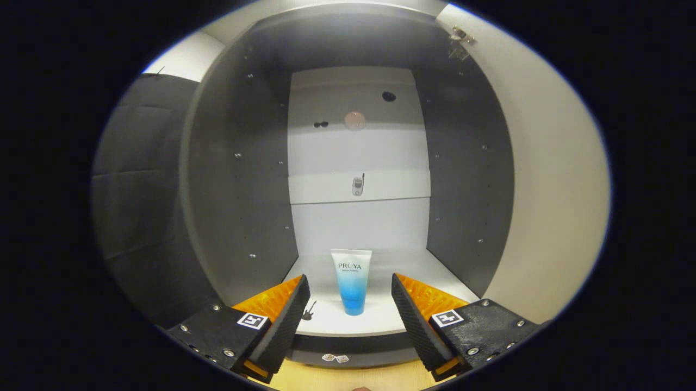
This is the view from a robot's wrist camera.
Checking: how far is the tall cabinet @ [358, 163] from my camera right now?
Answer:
The camera is 40.5 cm from the tall cabinet @ [358, 163].
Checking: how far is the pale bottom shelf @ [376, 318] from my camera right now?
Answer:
The camera is 20.7 cm from the pale bottom shelf @ [376, 318].
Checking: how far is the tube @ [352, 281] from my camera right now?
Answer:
The camera is 20.1 cm from the tube @ [352, 281].
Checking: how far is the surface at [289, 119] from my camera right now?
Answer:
The camera is 38.8 cm from the surface at [289, 119].
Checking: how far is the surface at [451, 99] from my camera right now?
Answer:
The camera is 24.3 cm from the surface at [451, 99].
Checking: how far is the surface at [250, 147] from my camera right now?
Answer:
The camera is 22.7 cm from the surface at [250, 147].
